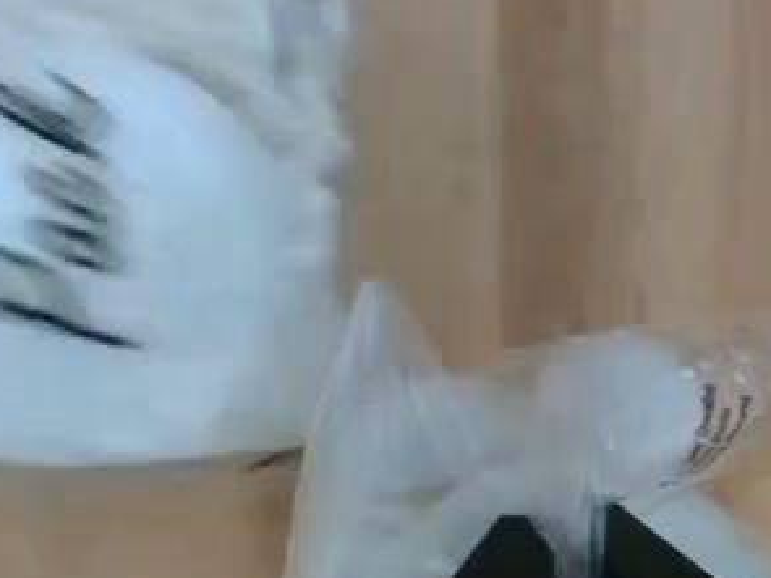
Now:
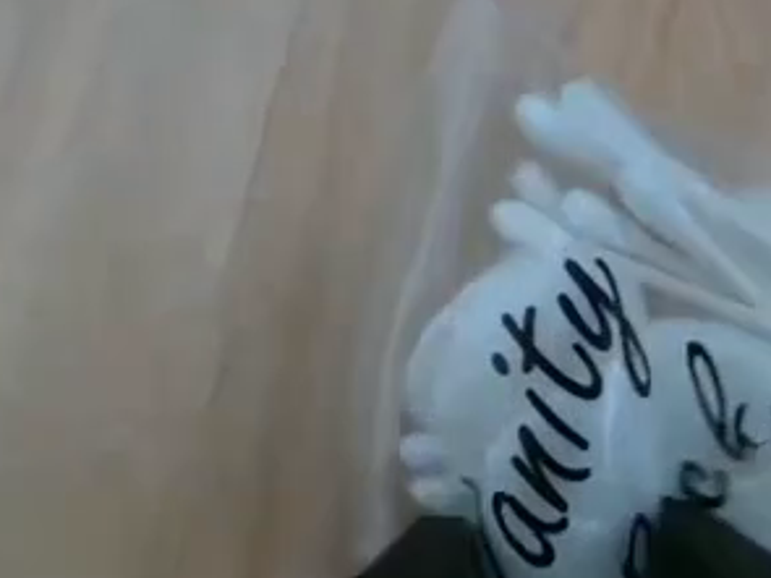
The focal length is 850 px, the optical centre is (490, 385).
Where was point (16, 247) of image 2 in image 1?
out of view
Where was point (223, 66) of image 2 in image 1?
out of view
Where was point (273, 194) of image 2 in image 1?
out of view
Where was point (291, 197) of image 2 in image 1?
out of view
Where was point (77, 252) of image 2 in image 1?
out of view
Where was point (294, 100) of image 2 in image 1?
out of view
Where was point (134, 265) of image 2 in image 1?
out of view
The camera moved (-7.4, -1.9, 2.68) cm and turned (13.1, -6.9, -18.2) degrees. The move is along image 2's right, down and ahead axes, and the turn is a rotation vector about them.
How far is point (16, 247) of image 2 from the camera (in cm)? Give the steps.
Match in image 1: out of view, so can't triangulate
Estimated depth ≈ 9.5 cm
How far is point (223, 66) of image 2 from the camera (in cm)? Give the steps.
Match in image 1: out of view, so can't triangulate
Estimated depth ≈ 9.6 cm
